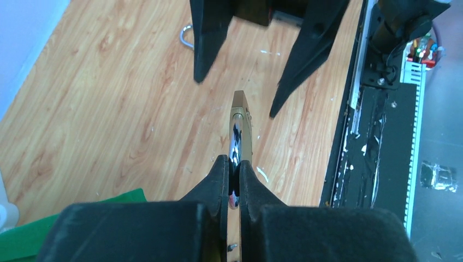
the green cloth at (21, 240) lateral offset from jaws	160 mm left
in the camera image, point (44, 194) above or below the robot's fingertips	below
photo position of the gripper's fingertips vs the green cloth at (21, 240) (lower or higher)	higher
